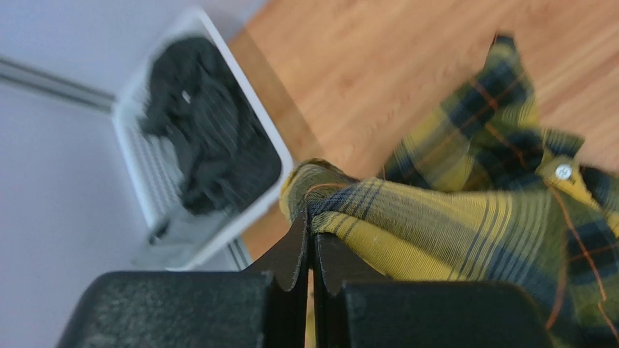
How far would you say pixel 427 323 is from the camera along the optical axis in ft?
0.100

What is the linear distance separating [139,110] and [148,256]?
0.998 ft

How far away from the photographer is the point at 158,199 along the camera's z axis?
1.703 ft

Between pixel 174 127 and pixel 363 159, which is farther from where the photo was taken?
pixel 174 127

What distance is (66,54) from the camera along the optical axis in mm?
487

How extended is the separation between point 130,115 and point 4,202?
257mm

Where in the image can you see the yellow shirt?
(450, 224)

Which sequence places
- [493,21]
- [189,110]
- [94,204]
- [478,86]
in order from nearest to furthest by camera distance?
[478,86]
[493,21]
[94,204]
[189,110]

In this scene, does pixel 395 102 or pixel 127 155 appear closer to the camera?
pixel 395 102

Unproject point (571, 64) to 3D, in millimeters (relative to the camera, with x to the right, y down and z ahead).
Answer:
(292, -128, 351)

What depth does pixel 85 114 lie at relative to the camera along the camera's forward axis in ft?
1.765

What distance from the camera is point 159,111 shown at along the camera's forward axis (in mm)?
552

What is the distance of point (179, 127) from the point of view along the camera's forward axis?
0.543m

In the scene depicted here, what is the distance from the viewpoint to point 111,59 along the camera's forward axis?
52.9 centimetres

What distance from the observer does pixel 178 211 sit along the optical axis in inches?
17.37

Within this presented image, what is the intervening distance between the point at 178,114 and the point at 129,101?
0.108m

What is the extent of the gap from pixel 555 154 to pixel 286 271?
0.354 m

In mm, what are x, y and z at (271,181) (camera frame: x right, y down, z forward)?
(-57, 5, 420)
